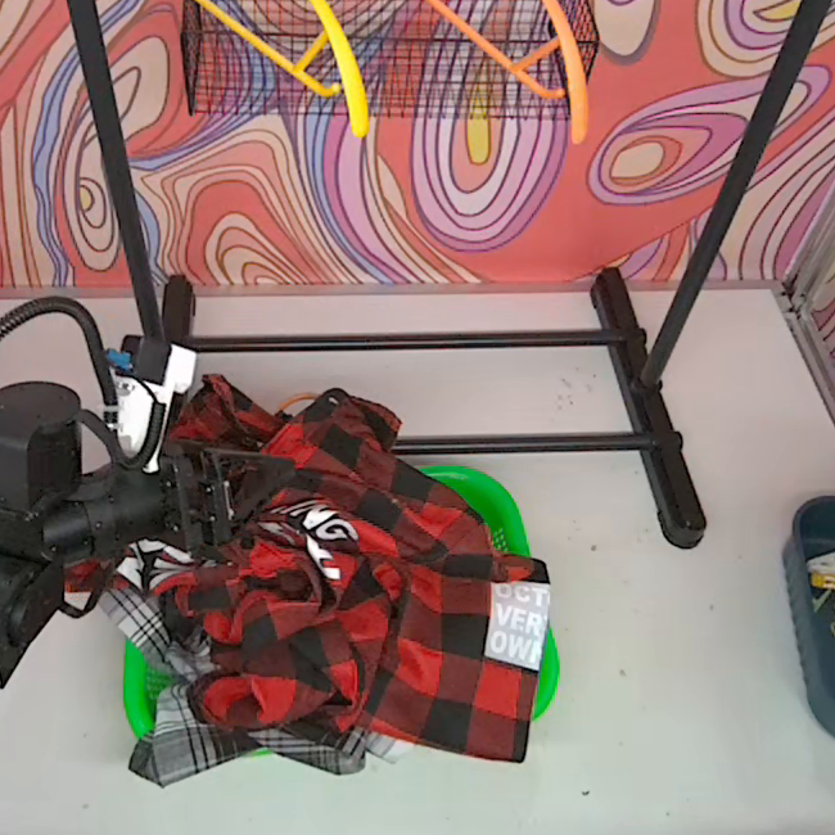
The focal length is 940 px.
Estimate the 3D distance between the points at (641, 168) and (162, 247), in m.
0.602
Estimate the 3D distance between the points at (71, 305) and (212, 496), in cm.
16.5
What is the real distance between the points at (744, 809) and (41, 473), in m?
0.688
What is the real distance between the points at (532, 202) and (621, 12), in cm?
25.1
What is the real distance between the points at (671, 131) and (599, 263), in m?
0.199
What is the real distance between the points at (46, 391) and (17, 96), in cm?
57.6
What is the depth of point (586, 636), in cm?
95.7
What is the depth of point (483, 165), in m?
1.136
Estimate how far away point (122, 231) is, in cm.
88.9
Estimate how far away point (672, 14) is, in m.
0.991
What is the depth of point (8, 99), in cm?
105.5
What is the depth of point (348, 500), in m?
0.790
